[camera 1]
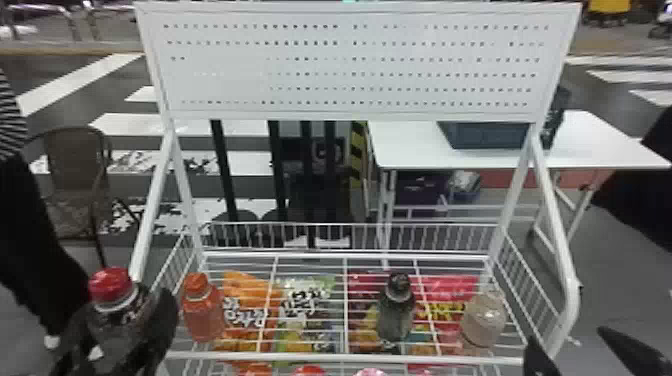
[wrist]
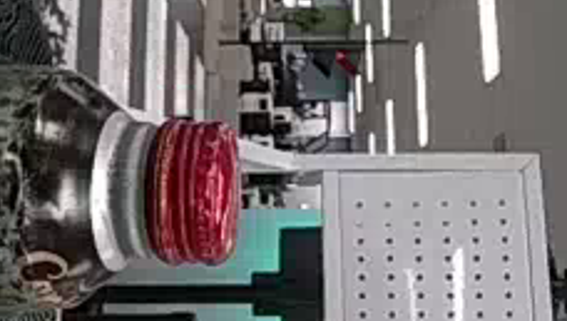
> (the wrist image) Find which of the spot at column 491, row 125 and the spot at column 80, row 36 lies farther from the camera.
The spot at column 491, row 125
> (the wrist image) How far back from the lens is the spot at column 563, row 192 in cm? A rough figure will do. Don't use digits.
Three hundred sixteen centimetres
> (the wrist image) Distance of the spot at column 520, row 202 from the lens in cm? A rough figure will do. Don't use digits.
Forty-nine centimetres
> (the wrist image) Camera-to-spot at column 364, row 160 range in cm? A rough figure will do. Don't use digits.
Fifty centimetres
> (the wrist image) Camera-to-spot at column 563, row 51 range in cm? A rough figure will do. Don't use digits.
Three hundred thirty centimetres
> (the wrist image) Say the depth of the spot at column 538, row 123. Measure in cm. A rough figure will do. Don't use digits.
Three hundred fifty-four centimetres
